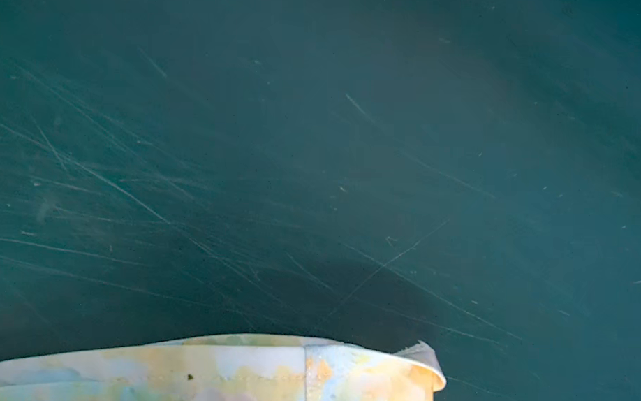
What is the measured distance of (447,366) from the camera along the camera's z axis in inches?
8.62

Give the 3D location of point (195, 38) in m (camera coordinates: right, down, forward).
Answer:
(-0.051, -0.059, 0.193)

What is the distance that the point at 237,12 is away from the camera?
19.8 cm

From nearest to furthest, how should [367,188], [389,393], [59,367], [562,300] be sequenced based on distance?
1. [59,367]
2. [389,393]
3. [367,188]
4. [562,300]

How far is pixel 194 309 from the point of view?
188mm

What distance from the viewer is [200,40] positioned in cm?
19.3

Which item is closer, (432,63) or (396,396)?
(396,396)

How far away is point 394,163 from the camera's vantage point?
21.5 cm

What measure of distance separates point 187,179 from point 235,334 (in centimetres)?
6.2

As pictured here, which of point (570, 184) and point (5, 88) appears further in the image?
point (570, 184)

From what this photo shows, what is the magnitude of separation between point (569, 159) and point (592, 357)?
0.315 ft

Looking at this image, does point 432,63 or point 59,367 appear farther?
point 432,63

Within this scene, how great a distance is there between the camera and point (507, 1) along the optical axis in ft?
0.764

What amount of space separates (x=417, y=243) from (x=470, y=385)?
0.071m

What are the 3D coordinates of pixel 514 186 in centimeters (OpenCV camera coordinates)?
(9.3, -0.4, 23.2)

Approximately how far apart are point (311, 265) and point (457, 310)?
7.5cm

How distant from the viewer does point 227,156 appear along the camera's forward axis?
0.194 m

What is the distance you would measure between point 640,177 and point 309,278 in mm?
182

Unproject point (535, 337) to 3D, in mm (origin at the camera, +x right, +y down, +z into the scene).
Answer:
(107, 65, 233)

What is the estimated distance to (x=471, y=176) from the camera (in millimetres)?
225

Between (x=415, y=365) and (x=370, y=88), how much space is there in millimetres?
114

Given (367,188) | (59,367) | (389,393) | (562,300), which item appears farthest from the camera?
(562,300)

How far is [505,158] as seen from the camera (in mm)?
231
